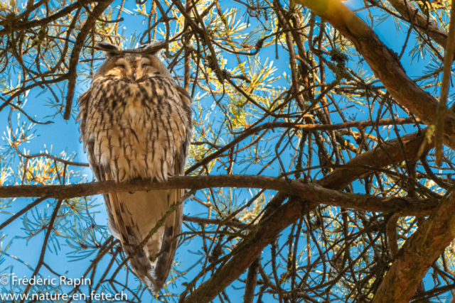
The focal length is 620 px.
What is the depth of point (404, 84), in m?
0.604
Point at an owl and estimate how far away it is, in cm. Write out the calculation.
Location: (137, 150)
Edges: (129, 50), (152, 290)
Apparent size = sqrt((152 - 129)^2 + (290 - 50)^2) = 241 px
Real size: about 34.0 cm
Depth = focal length * real size / apparent size = 620 * 34.0 / 241 = 87.5 cm
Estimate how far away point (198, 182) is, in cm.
70.1
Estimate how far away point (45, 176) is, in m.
0.976
